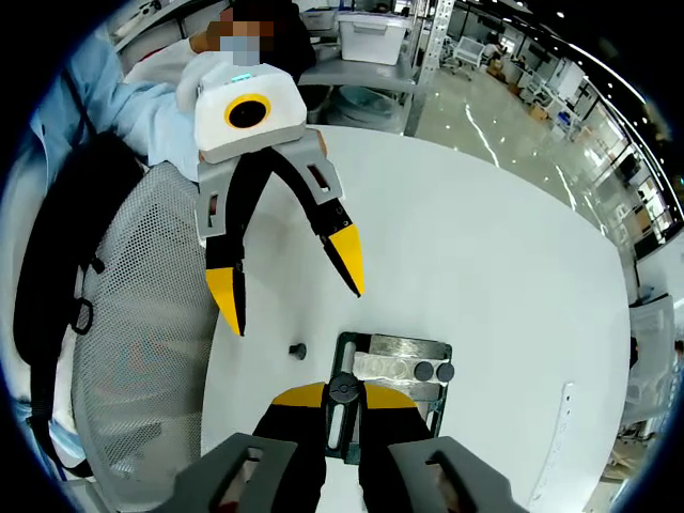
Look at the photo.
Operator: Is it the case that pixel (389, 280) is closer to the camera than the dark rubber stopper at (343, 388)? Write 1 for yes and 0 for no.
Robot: 0
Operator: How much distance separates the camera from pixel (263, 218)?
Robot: Around 29.8 centimetres
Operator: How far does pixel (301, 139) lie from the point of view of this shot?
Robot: Around 14.6 centimetres
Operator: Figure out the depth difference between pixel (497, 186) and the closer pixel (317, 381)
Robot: Around 12.0 centimetres
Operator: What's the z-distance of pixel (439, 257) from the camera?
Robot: Around 28.6 centimetres
